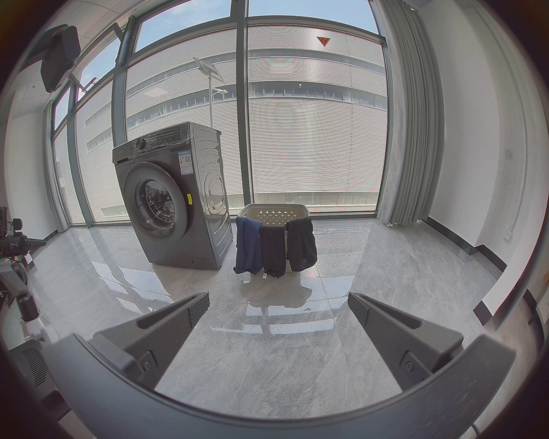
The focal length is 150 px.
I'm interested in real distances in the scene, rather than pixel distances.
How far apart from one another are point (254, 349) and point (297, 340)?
175 mm

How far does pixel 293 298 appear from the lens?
69.2 cm

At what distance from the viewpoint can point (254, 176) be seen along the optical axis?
1.401 meters

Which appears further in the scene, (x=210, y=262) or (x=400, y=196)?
(x=400, y=196)

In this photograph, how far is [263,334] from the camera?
1.724 feet

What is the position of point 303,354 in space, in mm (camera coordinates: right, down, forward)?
(108, 514, 441)

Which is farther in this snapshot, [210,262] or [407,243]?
[407,243]

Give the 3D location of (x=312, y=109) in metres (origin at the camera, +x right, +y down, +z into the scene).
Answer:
(0.334, -0.996, 1.135)

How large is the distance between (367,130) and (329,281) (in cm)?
145.2

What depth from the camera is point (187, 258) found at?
2.694 feet

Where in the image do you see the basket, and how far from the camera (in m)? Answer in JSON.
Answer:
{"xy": [274, 215], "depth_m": 0.958}

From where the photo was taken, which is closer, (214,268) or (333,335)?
(333,335)

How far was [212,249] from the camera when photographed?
79.1 cm

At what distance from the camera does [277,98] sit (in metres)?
1.093

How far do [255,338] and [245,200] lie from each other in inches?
42.27

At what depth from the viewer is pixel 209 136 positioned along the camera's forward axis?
0.718 metres

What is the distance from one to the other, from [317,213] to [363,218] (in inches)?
20.54

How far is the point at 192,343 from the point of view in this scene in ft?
1.500

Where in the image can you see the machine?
[171, 202]
